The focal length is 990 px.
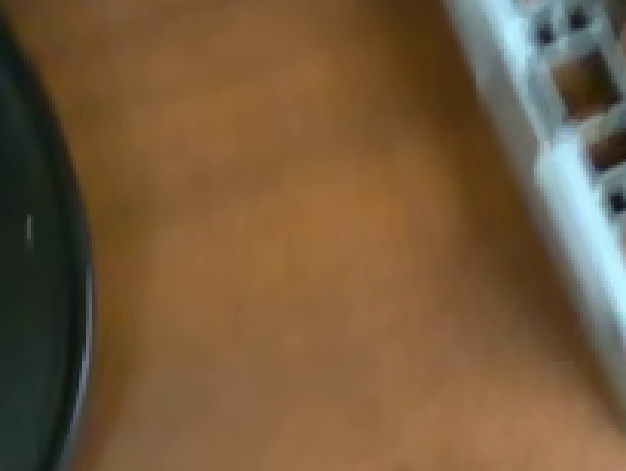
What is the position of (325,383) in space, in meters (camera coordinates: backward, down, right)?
(-0.393, 0.058, 0.006)

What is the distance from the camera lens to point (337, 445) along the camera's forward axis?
1.287ft

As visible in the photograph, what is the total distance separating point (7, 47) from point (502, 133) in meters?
0.19

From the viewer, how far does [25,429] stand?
41.6 centimetres

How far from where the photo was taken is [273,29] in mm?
397

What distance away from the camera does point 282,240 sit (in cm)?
39.7

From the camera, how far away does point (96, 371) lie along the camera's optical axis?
0.41m

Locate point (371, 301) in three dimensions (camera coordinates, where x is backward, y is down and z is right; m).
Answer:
(-0.390, 0.026, 0.024)

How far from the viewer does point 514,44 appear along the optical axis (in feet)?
0.92

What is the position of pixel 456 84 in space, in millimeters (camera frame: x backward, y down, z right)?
(-382, -58, 56)

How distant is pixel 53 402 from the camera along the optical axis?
413mm

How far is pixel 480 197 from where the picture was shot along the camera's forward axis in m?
0.38

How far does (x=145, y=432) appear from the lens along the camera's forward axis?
409mm

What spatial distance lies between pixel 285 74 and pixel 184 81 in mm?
39

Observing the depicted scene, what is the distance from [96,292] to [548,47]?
0.20m

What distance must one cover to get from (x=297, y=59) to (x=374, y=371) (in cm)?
12.4
